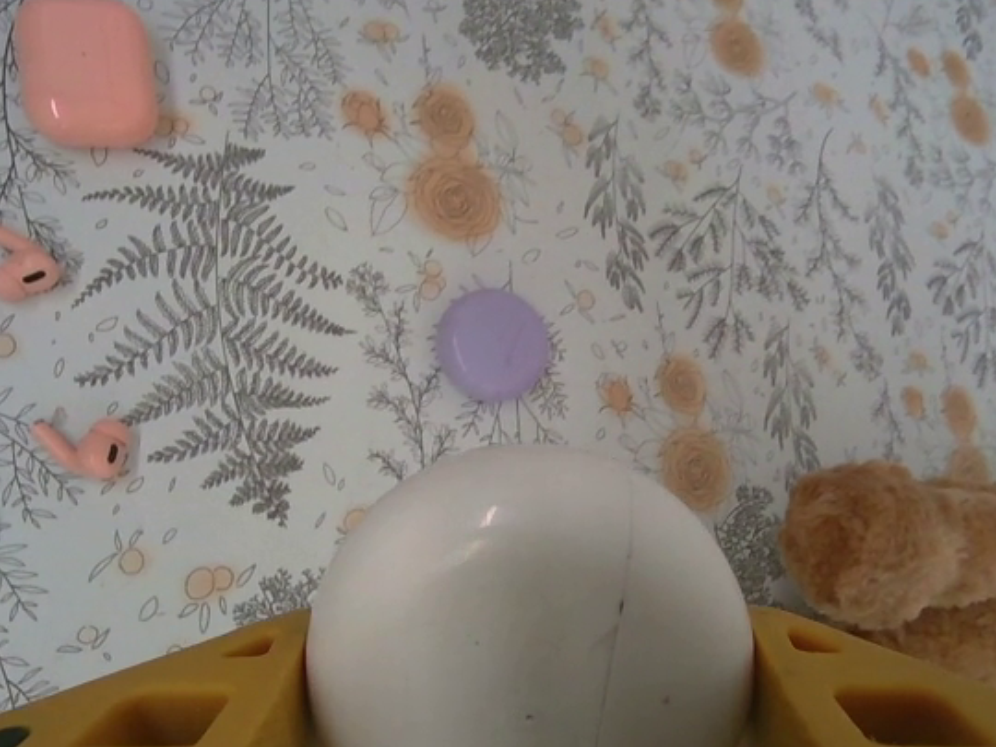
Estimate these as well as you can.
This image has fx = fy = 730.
The span of the purple disc seen at x=495, y=343 from edge to edge is 5.0 cm.
Between the white disc seen at x=528, y=589 and the charging case seen at x=85, y=69, the one that comes first in depth is the white disc.
The earbuds seen at x=23, y=270 and the purple disc seen at x=495, y=343 sit about 17.4 cm from each other.
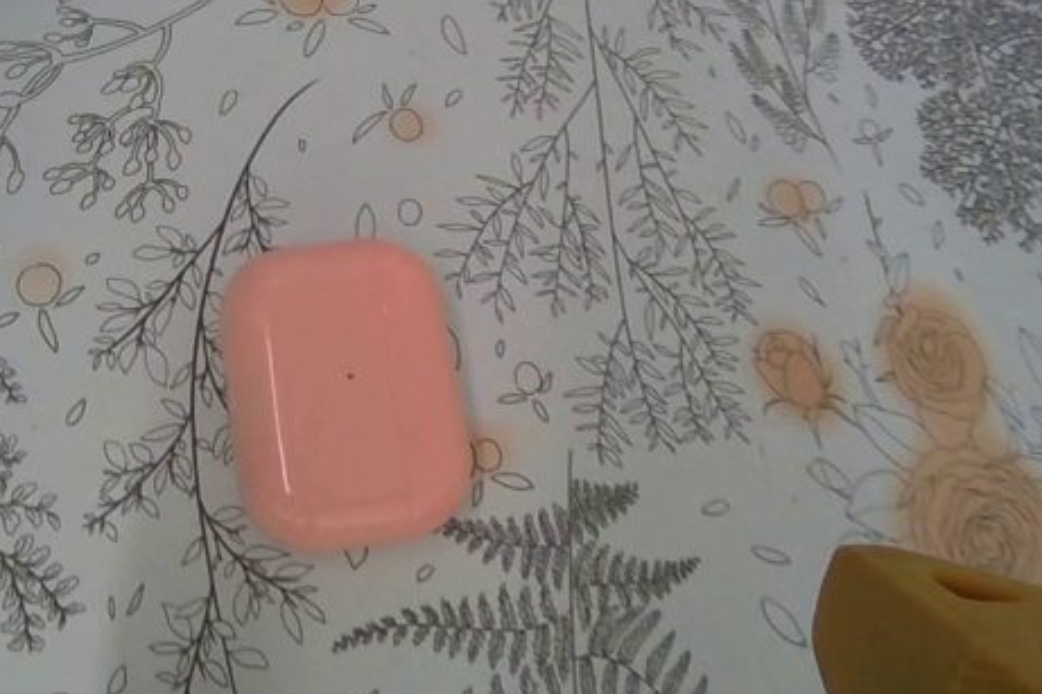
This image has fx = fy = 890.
The span of the charging case seen at x=344, y=389 from edge to edge is 4.5 cm.
Between the charging case seen at x=344, y=389 and the floral worktop seen at x=930, y=1, the one that comes first in depth is the charging case.
The floral worktop seen at x=930, y=1 and the charging case seen at x=344, y=389 sit about 21.4 cm from each other.
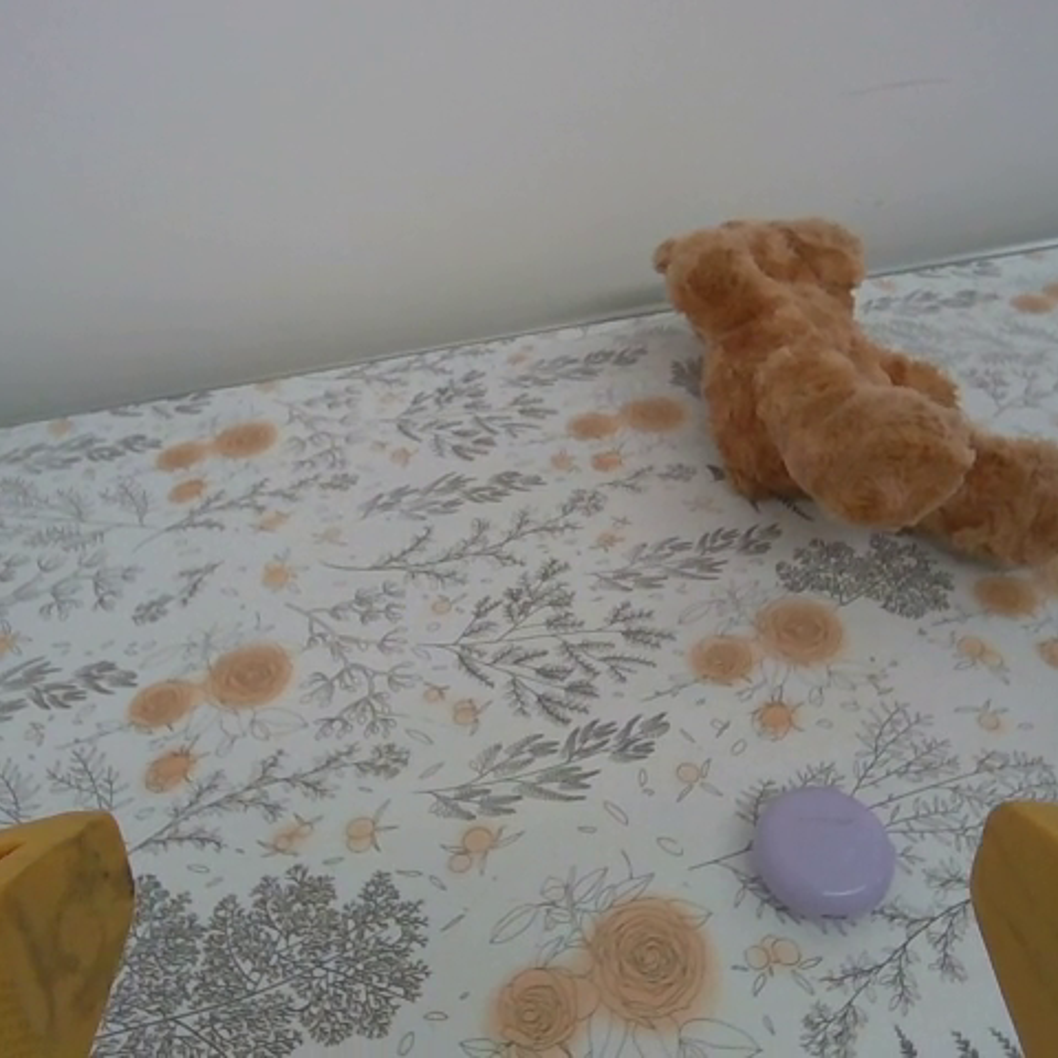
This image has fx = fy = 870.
The span of the flat purple disc seen at x=823, y=851 from edge to edge is 5.0 cm.
Between the flat purple disc seen at x=823, y=851 and the brown teddy bear seen at x=829, y=397, the one that comes first in depth is the flat purple disc.
The brown teddy bear seen at x=829, y=397 and the flat purple disc seen at x=823, y=851 sit about 19.6 cm from each other.
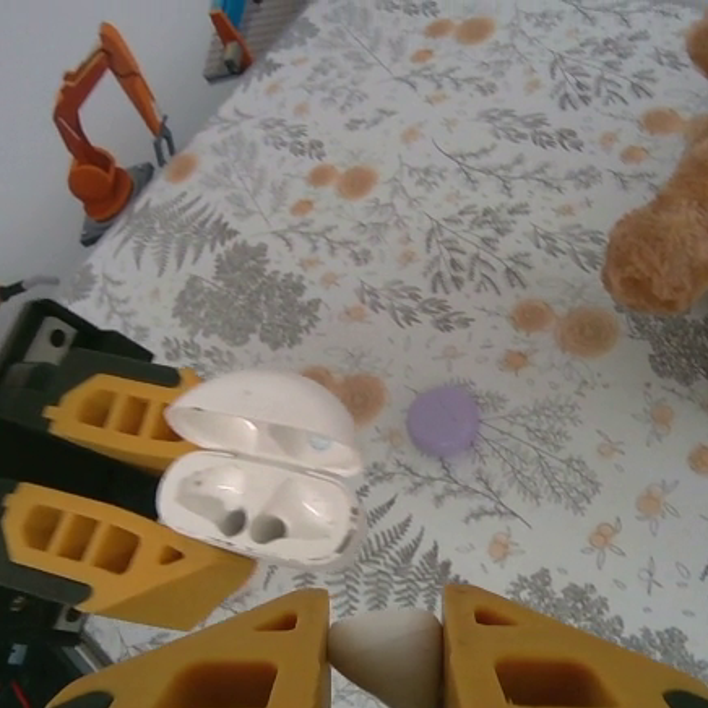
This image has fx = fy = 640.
Between the purple disc seen at x=442, y=419 and the white earbud seen at x=393, y=648, the one that comes first in depth is the white earbud.
The white earbud seen at x=393, y=648 and the purple disc seen at x=442, y=419 sit about 35.2 cm from each other.
